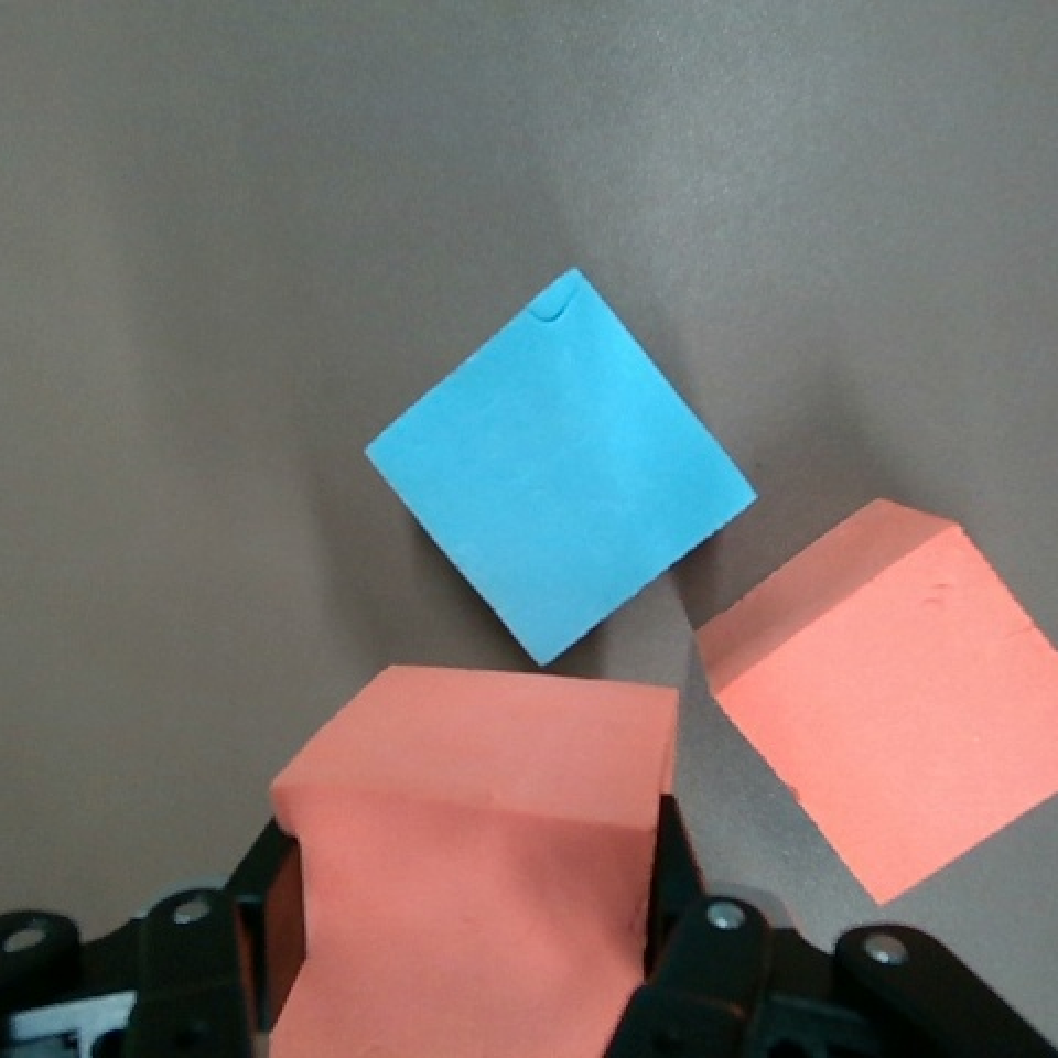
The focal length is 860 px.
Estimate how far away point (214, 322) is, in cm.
24.4
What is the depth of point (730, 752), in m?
0.243
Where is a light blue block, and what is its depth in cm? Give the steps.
Location: (556, 463)
Endpoints: (470, 359), (647, 582)
Size in the image = sqrt((647 - 470)**2 + (582 - 359)**2) = 285 px
Physical size ~ 5.9 cm
Depth = focal length * physical size / size in the image = 860 * 5.9 / 285 = 17.8 cm
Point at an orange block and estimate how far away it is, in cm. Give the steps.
Location: (884, 671)
Endpoints: (790, 785), (1018, 605)
Size in the image = sqrt((1018 - 790)**2 + (785 - 605)**2) = 290 px
Physical size ~ 5.9 cm
Depth = focal length * physical size / size in the image = 860 * 5.9 / 290 = 17.5 cm
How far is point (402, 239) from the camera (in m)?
0.236
